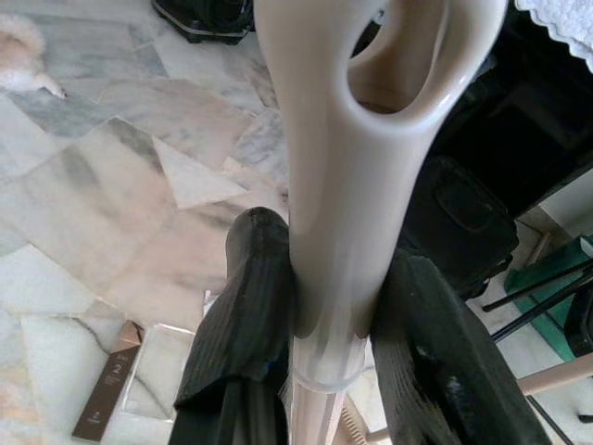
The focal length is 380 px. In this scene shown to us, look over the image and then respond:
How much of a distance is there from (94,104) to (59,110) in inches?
3.37

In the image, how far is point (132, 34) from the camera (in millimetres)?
1234

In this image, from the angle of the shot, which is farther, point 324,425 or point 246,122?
point 246,122

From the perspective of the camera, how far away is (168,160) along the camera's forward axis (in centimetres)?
99.5

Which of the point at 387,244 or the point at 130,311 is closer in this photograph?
the point at 387,244

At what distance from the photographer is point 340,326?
0.274 ft

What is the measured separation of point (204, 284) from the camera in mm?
848

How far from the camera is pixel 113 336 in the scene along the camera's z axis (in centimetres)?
71.5

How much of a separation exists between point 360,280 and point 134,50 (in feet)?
4.46

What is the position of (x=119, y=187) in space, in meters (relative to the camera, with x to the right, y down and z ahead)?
(-0.428, -0.077, 0.894)

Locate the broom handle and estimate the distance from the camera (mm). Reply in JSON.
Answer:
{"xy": [360, 186], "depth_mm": 60}

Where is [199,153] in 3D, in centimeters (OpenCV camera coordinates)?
(-28.2, -18.8, 105.9)

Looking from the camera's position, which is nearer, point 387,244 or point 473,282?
point 387,244

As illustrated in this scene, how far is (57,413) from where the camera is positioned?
2.028ft

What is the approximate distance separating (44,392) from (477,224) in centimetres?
108.1

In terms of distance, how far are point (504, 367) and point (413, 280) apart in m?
0.02

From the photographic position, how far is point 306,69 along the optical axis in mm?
60

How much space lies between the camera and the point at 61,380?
0.64m
